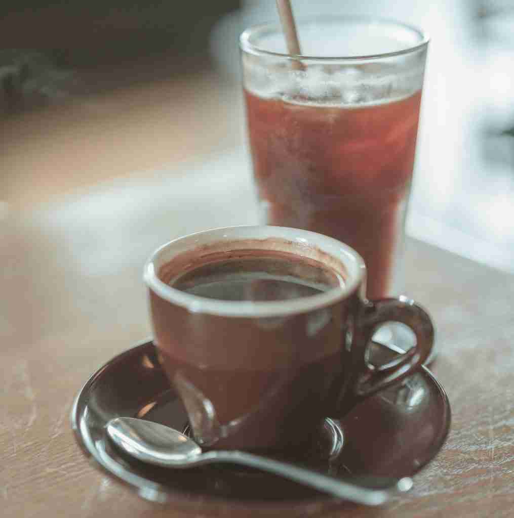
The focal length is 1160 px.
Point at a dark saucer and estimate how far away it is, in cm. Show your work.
Pixel: (237, 489)
Endpoints: (76, 435), (442, 443)
Size in pixels = √((442 − 76)² + (443 − 435)²) = 366 px
Real size ≈ 13.9 cm
Distance from the camera = focal length × real size ÷ size in pixels = 1160 × 13.9 ÷ 366 = 44.1 cm
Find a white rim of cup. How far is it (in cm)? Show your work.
Pixel: (253, 306)
Endpoints: (143, 273), (364, 270)
Size in pixels = √((364 − 143)² + (273 − 270)²) = 221 px
Real size ≈ 8.3 cm
Distance from the camera = focal length × real size ÷ size in pixels = 1160 × 8.3 ÷ 221 = 43.6 cm
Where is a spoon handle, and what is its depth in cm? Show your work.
Pixel: (312, 478)
Endpoints: (203, 453), (408, 489)
Size in pixels = √((408 − 203)² + (489 − 453)²) = 208 px
Real size ≈ 7.0 cm
Distance from the camera = focal length × real size ÷ size in pixels = 1160 × 7.0 ÷ 208 = 39.0 cm
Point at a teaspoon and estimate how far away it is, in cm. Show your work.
Pixel: (191, 455)
Endpoints: (108, 432), (407, 490)
Size in pixels = √((407 − 108)² + (490 − 432)²) = 305 px
Real size ≈ 11.1 cm
Distance from the camera = focal length × real size ÷ size in pixels = 1160 × 11.1 ÷ 305 = 42.2 cm
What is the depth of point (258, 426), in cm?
43.0
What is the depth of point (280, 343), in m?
0.409
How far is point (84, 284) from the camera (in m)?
0.623
